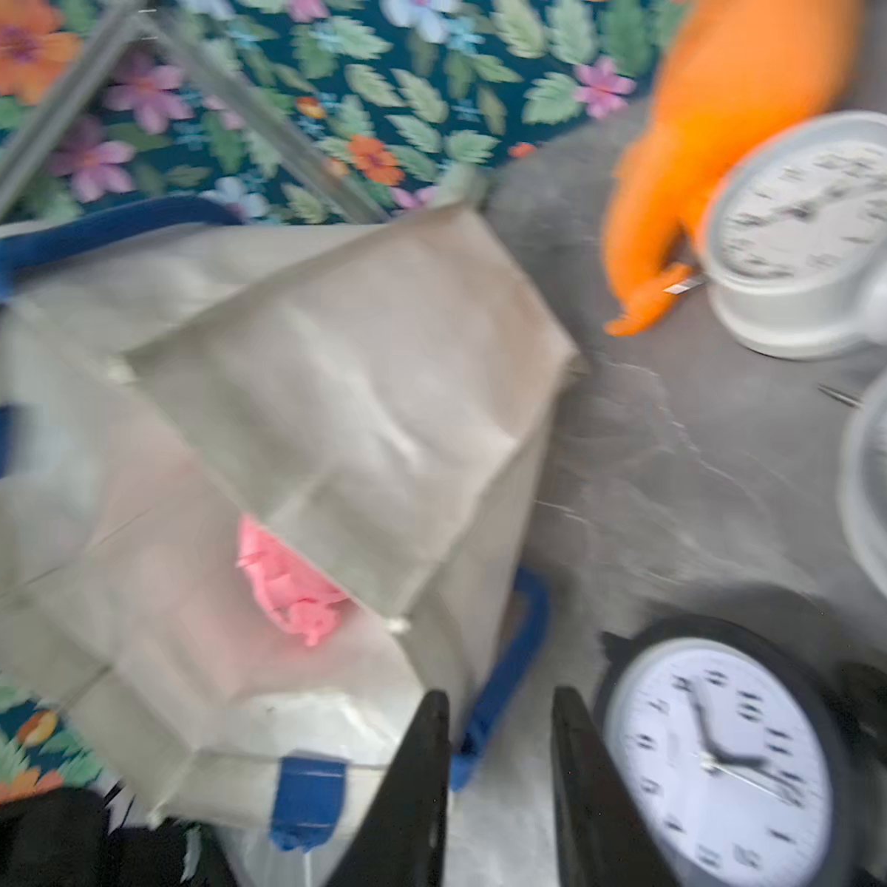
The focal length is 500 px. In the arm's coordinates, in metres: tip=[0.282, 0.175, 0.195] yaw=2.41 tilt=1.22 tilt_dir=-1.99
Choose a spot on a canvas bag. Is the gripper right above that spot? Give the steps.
Canvas bag: at (322, 380)
Where the gripper would land: (746, 774)
Error right in the image ≈ -0.087 m
Error up in the image ≈ 0.128 m
Image right, in the arm's axes = (cos(yaw), sin(yaw)) = (cos(2.41), sin(2.41)) = (-0.744, 0.668)
Image up, in the arm's axes = (-sin(yaw), cos(yaw)) = (-0.668, -0.744)
Move = error right × image right + error up × image up = -0.087 × (-0.744, 0.668) + 0.128 × (-0.668, -0.744) = (-0.021, -0.153) m
Target = tip + move = (0.282, 0.175) + (-0.021, -0.153) = (0.261, 0.022) m
Distance to move = √((-0.021)² + (-0.153)²) = 0.154 m
Lined up (within 0.02 m)? 0.154 ≥ 0.02, so no
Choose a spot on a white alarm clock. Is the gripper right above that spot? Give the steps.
White alarm clock: at (834, 263)
Where the gripper would land: (746, 774)
Error right in the image ≈ 0.099 m
Error up in the image ≈ 0.172 m
Image right, in the arm's axes = (cos(yaw), sin(yaw)) = (cos(2.41), sin(2.41)) = (-0.744, 0.668)
Image up, in the arm's axes = (-sin(yaw), cos(yaw)) = (-0.668, -0.744)
Move = error right × image right + error up × image up = 0.099 × (-0.744, 0.668) + 0.172 × (-0.668, -0.744) = (-0.189, -0.062) m
Target = tip + move = (0.282, 0.175) + (-0.189, -0.062) = (0.093, 0.113) m
Distance to move = √((-0.189)² + (-0.062)²) = 0.199 m
Lined up (within 0.02 m)? 0.199 ≥ 0.02, so no
